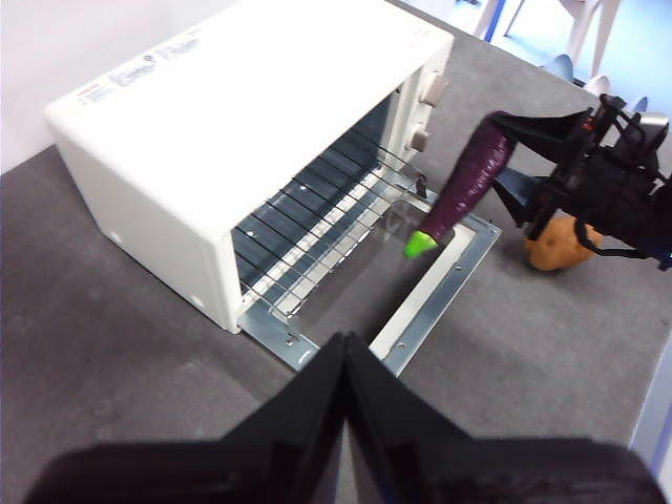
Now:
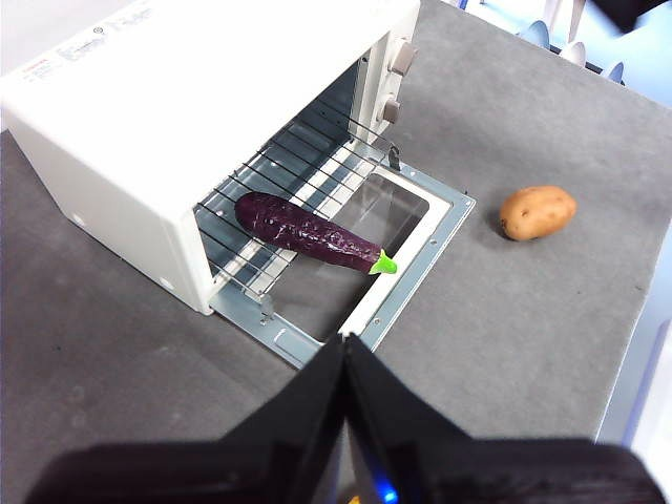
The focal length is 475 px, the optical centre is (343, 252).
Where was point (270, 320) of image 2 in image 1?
[296, 341]
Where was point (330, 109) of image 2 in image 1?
[361, 138]
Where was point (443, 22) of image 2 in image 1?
[470, 55]
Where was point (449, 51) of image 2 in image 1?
[475, 83]
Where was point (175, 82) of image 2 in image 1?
[218, 109]
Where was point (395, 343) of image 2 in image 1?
[419, 369]
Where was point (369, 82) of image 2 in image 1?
[400, 113]
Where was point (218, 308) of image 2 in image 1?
[246, 327]
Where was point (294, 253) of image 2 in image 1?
[321, 275]
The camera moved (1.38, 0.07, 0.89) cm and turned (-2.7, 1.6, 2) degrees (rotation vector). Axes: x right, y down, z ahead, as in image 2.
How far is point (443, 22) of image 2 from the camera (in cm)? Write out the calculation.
In image 1: (470, 55)
Lens distortion: small
Corrected for the turn = (470, 55) rotated by (2.7, -1.6, -2) degrees = (451, 26)
Disparity in x = 451 - 443 = 8 px, too small to triangulate
Depth by eye ~ 83.0 cm
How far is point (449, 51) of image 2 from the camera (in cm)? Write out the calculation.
In image 1: (475, 83)
Lens distortion: small
Corrected for the turn = (475, 83) rotated by (2.7, -1.6, -2) degrees = (457, 54)
Disparity in x = 457 - 449 = 8 px, too small to triangulate
Depth by eye ~ 78.9 cm
